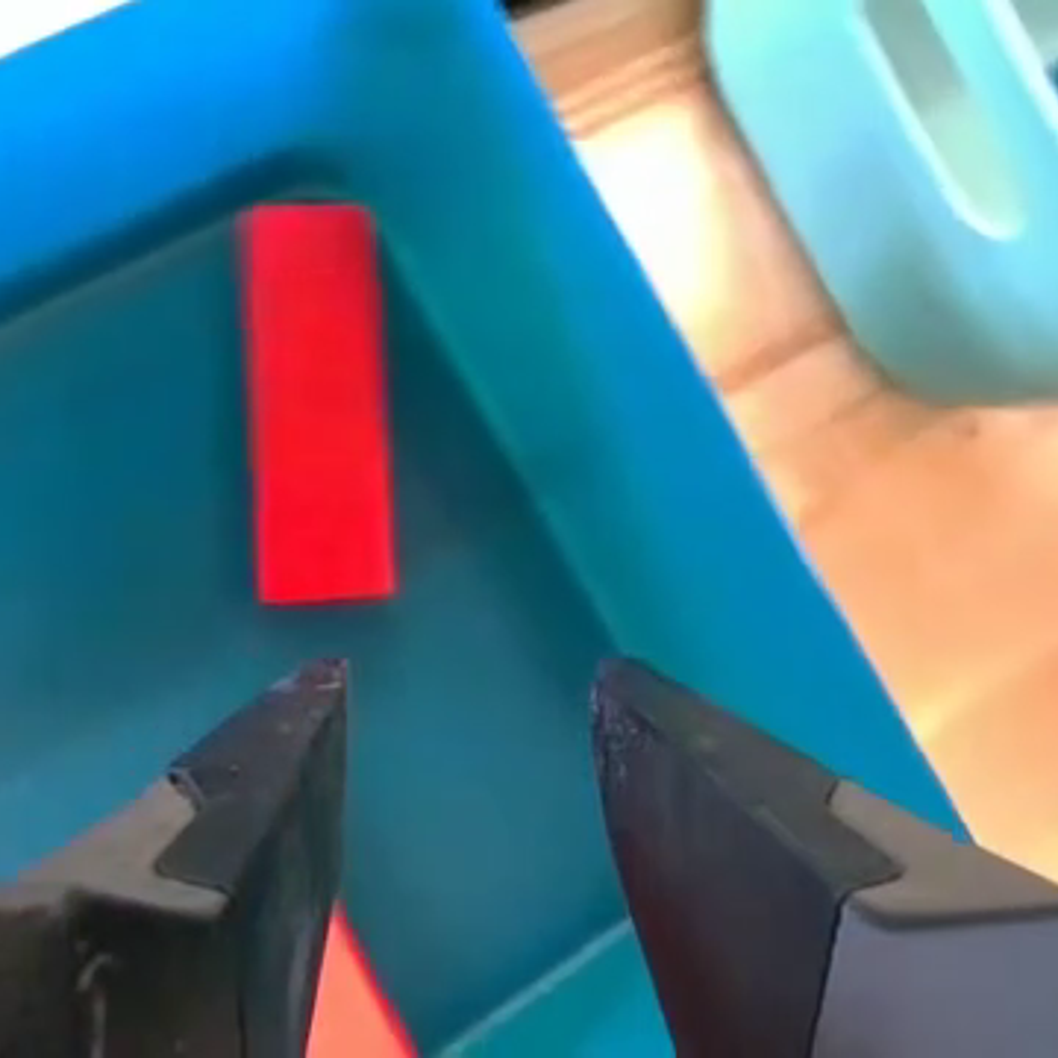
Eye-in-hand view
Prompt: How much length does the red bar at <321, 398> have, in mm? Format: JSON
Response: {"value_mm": 76}

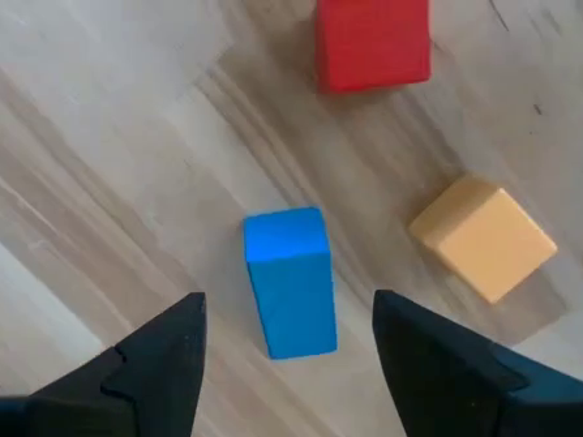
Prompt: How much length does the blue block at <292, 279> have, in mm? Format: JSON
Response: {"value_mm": 64}

